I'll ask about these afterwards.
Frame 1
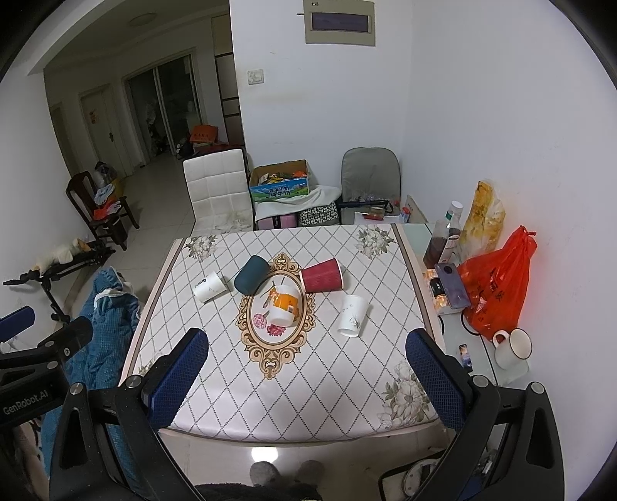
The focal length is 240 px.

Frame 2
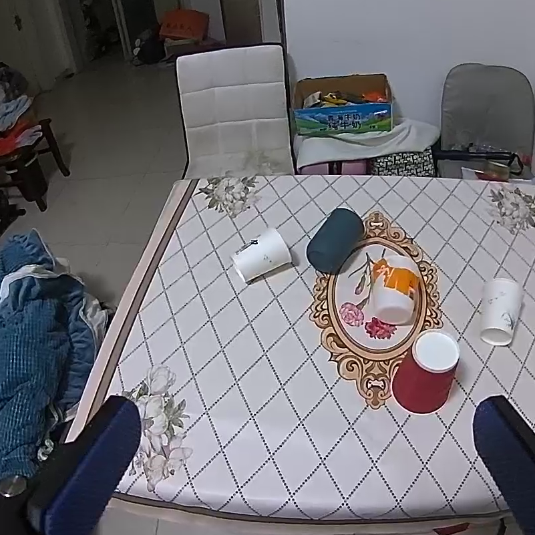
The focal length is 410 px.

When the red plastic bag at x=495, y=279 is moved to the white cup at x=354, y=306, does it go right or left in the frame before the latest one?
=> Left.
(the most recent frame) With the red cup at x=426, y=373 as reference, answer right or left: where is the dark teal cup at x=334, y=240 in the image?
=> Left.
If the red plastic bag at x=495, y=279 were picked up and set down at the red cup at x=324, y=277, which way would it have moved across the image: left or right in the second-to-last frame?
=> Left.
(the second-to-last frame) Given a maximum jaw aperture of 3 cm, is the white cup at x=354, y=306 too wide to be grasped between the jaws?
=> Yep.
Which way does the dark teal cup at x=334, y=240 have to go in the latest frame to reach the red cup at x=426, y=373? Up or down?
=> Down.
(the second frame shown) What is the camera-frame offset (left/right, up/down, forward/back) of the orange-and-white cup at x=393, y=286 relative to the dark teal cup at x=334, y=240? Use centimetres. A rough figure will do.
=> Right 8 cm, down 8 cm and back 9 cm.
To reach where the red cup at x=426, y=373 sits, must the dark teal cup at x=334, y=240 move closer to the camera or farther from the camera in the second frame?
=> Closer.
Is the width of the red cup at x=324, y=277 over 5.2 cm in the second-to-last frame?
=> Yep.
